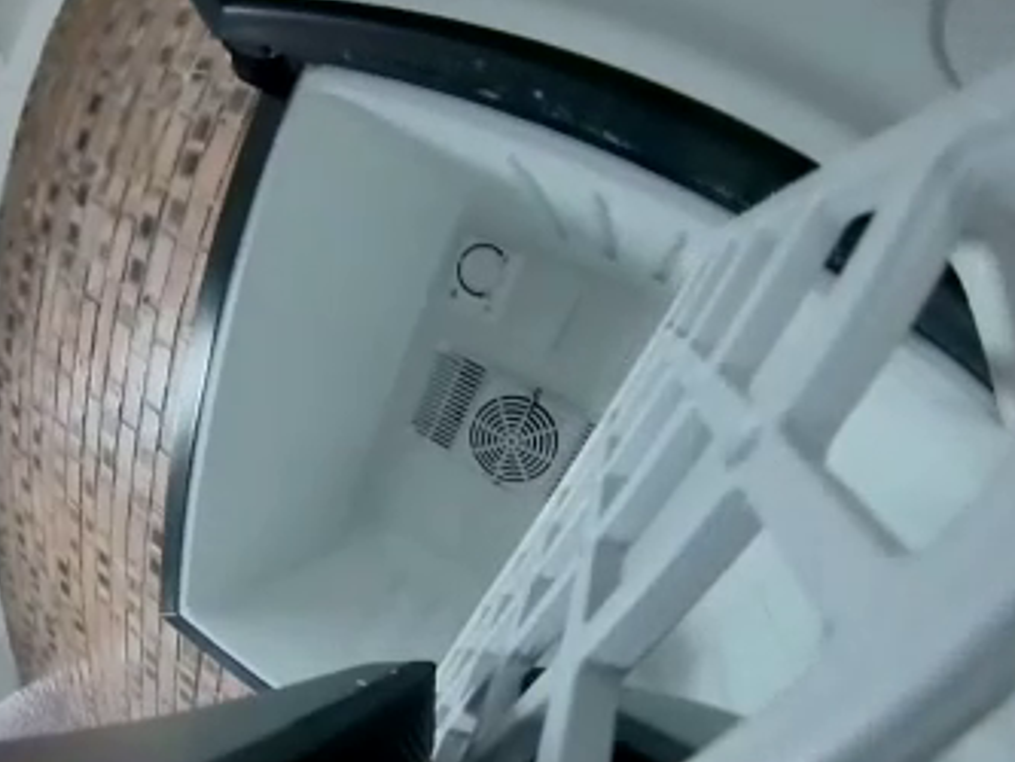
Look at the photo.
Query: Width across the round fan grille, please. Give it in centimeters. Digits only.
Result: 8.1
